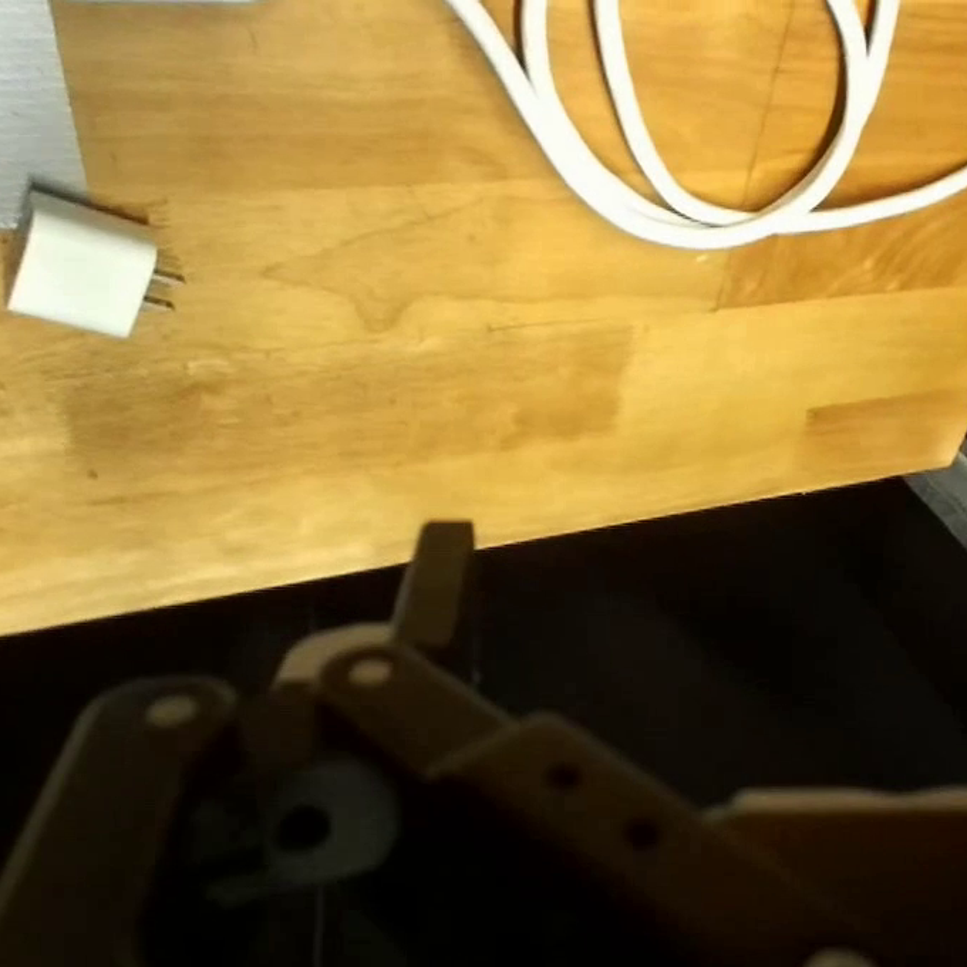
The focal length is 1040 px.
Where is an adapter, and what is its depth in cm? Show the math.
Pixel: (84, 266)
Opposite edges: (74, 328), (102, 209)
Apparent span = sqrt((102 - 74)**2 + (328 - 209)**2) = 122 px
Real span ~ 4.6 cm
Distance from the camera = focal length * real span / apparent span = 1040 * 4.6 / 122 = 39.2 cm
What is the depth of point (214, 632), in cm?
55.9
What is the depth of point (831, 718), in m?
0.65
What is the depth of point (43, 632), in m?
0.53
